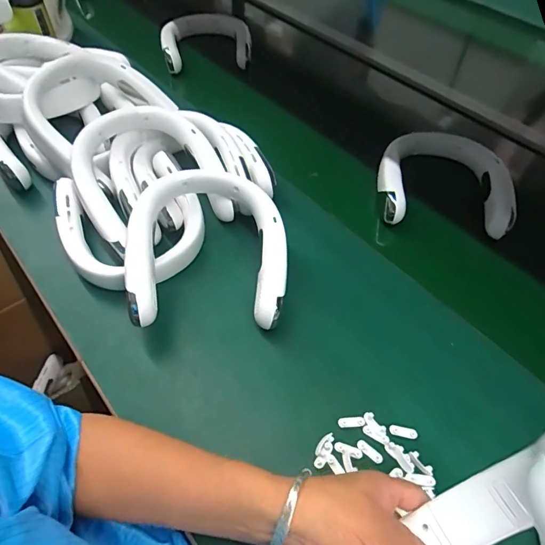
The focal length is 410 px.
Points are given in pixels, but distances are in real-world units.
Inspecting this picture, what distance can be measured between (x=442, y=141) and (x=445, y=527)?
0.567 metres

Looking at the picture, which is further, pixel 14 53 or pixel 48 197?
pixel 14 53

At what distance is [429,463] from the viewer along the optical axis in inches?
16.14

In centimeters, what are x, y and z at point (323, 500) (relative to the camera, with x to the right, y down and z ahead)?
(3.6, 16.1, 28.8)

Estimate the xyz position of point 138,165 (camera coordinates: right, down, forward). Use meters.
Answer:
(-0.204, -0.164, 0.621)

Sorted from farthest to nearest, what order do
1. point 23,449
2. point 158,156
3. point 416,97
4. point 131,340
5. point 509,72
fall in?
1. point 416,97
2. point 509,72
3. point 158,156
4. point 131,340
5. point 23,449

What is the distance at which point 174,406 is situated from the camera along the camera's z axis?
17.63 inches

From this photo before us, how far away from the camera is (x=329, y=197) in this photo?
0.664 metres

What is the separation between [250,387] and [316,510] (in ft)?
0.619

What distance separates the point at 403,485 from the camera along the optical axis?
32.3cm

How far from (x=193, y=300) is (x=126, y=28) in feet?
3.522

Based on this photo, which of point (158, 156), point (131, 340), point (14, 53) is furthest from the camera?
point (14, 53)

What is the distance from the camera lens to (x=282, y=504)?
289 millimetres

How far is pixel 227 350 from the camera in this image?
0.481 m

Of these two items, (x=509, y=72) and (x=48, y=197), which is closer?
(x=48, y=197)

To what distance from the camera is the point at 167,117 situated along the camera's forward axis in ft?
1.866

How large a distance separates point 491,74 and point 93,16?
55.03 inches

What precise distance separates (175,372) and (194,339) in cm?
4.4

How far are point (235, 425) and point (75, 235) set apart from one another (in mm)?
318

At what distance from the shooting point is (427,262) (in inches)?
24.93

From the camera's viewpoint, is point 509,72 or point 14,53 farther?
point 509,72

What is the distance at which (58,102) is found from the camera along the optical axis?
65.9 cm

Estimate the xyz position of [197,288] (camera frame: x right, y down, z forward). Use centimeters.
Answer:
(-9.7, 2.0, 52.9)
